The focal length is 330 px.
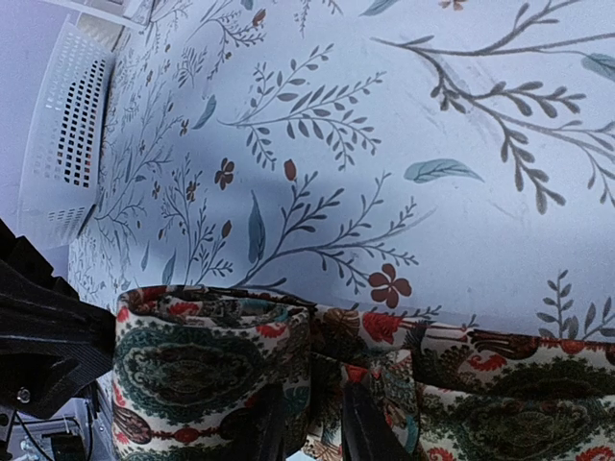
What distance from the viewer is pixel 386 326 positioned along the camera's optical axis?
0.094m

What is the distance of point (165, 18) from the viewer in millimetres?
275

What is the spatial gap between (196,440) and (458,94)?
12.3cm

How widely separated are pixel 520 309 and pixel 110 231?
36.1 cm

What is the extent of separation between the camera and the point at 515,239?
76 mm

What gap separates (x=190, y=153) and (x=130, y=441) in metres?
0.166

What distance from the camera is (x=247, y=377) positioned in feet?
0.257

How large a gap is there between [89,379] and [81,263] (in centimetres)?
44.4

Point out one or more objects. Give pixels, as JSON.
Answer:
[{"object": "tie", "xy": [191, 360]}]

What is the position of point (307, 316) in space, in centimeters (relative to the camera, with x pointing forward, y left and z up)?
(10.2, 0.0, -2.8)

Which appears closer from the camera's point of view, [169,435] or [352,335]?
[169,435]

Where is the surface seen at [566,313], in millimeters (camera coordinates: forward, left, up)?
(65, -67, -22)

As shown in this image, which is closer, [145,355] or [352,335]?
[145,355]

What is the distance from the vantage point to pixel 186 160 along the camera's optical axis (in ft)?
0.641

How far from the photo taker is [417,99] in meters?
0.098

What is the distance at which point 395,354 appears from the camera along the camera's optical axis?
86 millimetres

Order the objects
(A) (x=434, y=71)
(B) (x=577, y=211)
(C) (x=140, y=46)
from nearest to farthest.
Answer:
(B) (x=577, y=211) < (A) (x=434, y=71) < (C) (x=140, y=46)

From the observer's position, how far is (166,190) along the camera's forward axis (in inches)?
8.35
